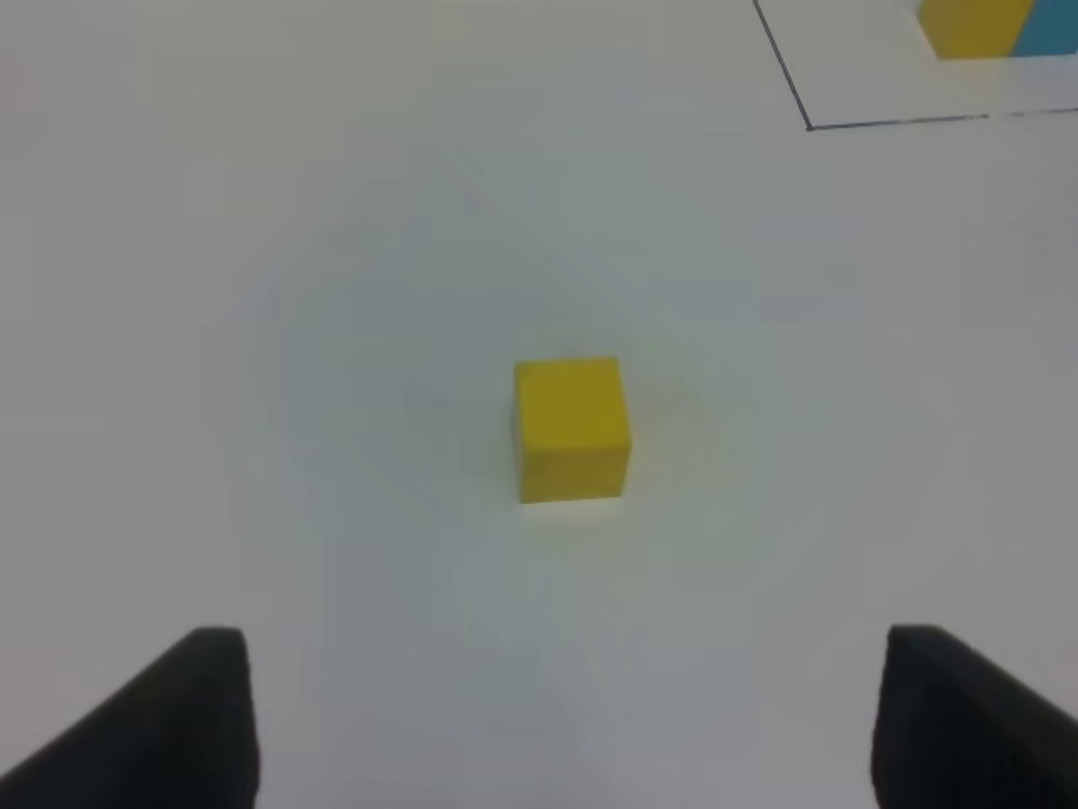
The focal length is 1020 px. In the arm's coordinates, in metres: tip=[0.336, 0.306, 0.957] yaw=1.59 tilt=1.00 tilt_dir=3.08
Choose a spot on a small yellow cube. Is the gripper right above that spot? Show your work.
Small yellow cube: at (573, 430)
Going straight down, the gripper lands: below the picture
Error right in the picture ≈ 0.029 m
Error up in the picture ≈ 0.151 m
Picture right, in the arm's axes = (cos(yaw), sin(yaw)) = (cos(1.59), sin(1.59)) = (-0.019, 1.000)
Picture up, in the arm's axes = (-sin(yaw), cos(yaw)) = (-1.000, -0.019)
Move = error right × picture right + error up × picture up = 0.029 × (-0.019, 1.000) + 0.151 × (-1.000, -0.019) = (-0.152, 0.026) m
New position = tip + move = (0.336, 0.306) + (-0.152, 0.026) = (0.184, 0.332) m
Length of the move = √((-0.152)² + 0.026²) = 0.154 m
Lined up (within 0.02 m)? 0.154 ≥ 0.02, so no
